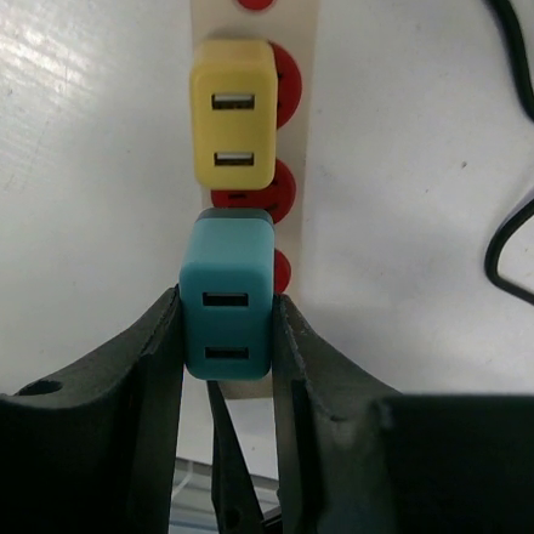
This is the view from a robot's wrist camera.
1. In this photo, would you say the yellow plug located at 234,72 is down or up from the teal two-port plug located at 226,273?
up
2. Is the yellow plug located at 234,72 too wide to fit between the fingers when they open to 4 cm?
Nope.
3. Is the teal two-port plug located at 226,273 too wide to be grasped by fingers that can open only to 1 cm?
Yep.
